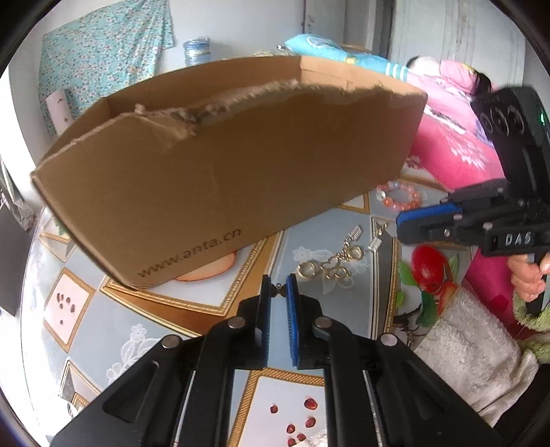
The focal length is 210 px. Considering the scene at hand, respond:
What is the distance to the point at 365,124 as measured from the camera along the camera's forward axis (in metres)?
0.127

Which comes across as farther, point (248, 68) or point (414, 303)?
point (248, 68)

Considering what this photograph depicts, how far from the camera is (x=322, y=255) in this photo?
15.9 cm

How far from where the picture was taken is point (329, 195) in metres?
0.171

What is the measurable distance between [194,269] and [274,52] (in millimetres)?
904

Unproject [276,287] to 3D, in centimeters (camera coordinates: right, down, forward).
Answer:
(0.1, 3.8, 14.1)

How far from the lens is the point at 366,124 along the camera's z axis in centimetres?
12.8

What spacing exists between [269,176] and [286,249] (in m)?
0.063

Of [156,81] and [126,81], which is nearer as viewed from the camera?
[156,81]

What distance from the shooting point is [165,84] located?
0.198 meters

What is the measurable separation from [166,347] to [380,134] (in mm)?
193

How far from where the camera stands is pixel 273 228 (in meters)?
0.163

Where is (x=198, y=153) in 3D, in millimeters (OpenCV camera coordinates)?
(-35, -35, 86)

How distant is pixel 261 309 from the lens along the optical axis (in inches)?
3.54

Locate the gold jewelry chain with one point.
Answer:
[329, 266]

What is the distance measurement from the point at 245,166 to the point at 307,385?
5.09 inches

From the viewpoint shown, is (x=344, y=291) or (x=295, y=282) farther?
(x=344, y=291)

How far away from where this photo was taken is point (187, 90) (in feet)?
0.722
